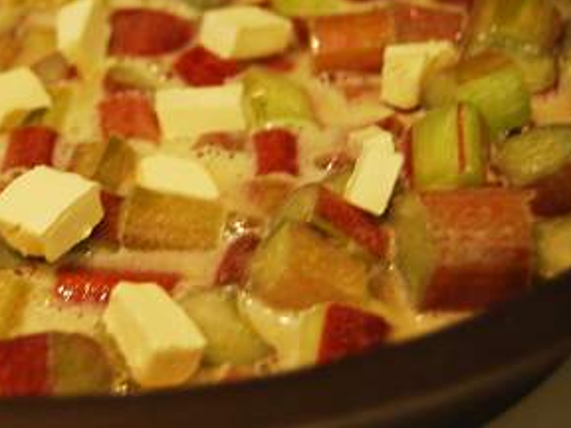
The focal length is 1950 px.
- depth to the butter pat at pixel (46, 211) (centimetres): 33
- the green rhubarb piece at pixel (482, 90) or the chopped rhubarb piece at pixel (464, 246) in front: chopped rhubarb piece
- far object the point at (490, 371) vs the point at (474, 207): point at (474, 207)
- the point at (48, 147) depth estimate (centimetres): 37
- depth at the point at (334, 84) (centimetres): 39
- distance the green rhubarb piece at pixel (482, 90) to the chopped rhubarb piece at pixel (464, 246) (centimetres): 6
